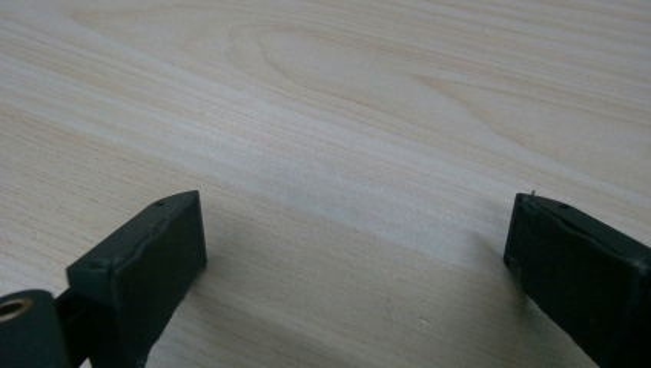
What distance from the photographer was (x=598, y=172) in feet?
0.373

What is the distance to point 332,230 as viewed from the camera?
4.10 inches

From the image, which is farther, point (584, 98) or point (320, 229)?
point (584, 98)

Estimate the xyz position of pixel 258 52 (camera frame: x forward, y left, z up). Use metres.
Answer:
(0.140, 0.028, 0.055)

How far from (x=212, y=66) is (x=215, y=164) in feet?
0.156

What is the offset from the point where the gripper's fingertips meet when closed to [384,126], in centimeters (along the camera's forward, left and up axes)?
(1.0, -1.3, 2.8)

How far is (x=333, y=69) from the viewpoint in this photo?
136 millimetres

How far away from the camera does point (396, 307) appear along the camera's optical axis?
0.307 feet

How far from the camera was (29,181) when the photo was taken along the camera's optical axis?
0.112 meters

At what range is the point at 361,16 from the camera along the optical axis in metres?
0.152

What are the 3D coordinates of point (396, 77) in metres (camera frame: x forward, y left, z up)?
(0.134, -0.029, 0.043)

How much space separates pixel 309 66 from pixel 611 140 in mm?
116

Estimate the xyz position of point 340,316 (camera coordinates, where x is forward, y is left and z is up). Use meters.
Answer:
(0.092, -0.004, -0.037)

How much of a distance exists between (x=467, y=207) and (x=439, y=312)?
0.035 m

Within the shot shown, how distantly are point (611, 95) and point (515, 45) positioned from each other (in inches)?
1.64

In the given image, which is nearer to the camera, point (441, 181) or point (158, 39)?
point (441, 181)

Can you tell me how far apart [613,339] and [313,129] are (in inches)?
3.79

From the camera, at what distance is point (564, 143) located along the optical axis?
119mm

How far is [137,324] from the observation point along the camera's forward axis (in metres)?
0.060

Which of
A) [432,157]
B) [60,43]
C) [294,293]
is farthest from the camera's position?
[60,43]

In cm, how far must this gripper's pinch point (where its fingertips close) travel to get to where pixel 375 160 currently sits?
1.7

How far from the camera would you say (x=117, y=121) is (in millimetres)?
124

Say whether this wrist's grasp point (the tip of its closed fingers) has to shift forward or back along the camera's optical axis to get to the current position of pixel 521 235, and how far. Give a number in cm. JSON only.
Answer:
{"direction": "back", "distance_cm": 3.1}

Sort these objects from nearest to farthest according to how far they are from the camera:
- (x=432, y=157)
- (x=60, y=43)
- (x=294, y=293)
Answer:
1. (x=294, y=293)
2. (x=432, y=157)
3. (x=60, y=43)

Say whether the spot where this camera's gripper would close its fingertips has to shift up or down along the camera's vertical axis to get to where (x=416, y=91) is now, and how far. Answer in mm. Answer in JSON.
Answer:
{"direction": "up", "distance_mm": 43}

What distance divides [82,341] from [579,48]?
7.59 inches

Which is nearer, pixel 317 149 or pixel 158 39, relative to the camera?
pixel 317 149
